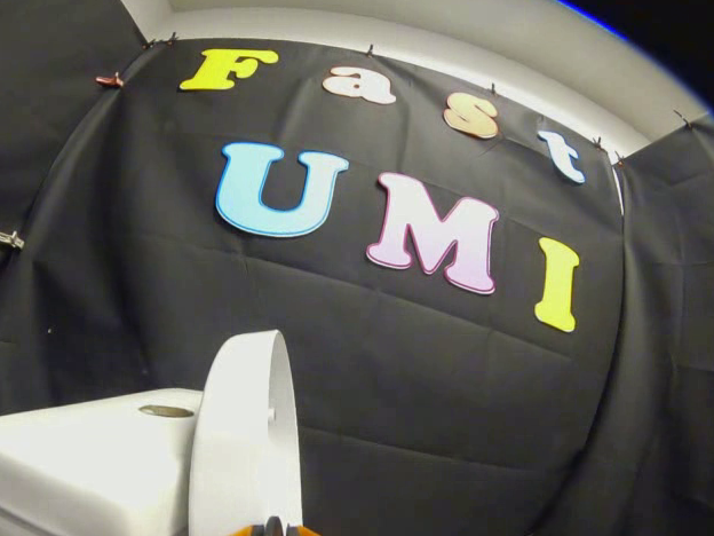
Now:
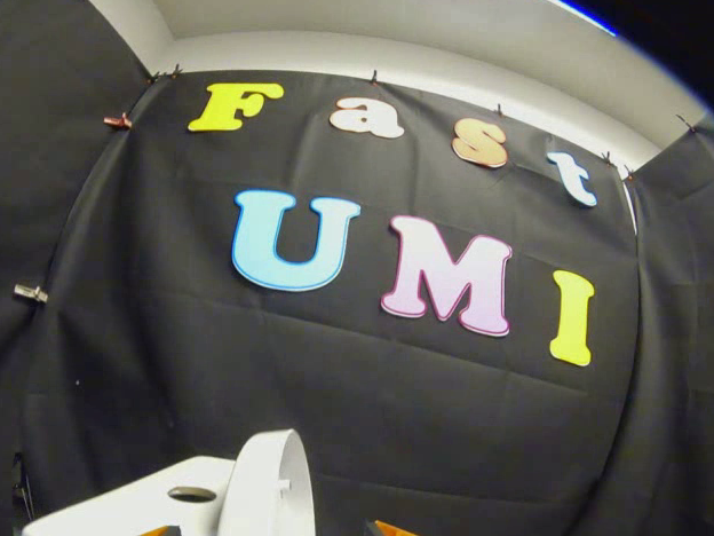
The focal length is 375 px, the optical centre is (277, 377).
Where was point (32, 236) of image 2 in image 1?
[14, 183]
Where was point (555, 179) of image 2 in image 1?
[544, 154]
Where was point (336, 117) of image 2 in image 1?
[329, 82]
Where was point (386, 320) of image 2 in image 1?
[370, 269]
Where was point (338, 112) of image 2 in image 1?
[331, 78]
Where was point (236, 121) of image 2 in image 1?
[228, 82]
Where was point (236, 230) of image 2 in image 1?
[222, 178]
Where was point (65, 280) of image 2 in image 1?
[43, 227]
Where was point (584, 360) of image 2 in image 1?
[568, 326]
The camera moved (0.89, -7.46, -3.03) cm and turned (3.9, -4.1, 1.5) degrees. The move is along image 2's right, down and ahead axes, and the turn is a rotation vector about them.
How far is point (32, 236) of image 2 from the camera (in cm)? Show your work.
Same point in image 1: (14, 183)
Lens distortion: too large to triangulate
Estimated depth ≈ 73.3 cm
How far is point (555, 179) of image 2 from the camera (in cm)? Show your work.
Same point in image 1: (544, 154)
Lens distortion: too large to triangulate
Estimated depth ≈ 83.7 cm
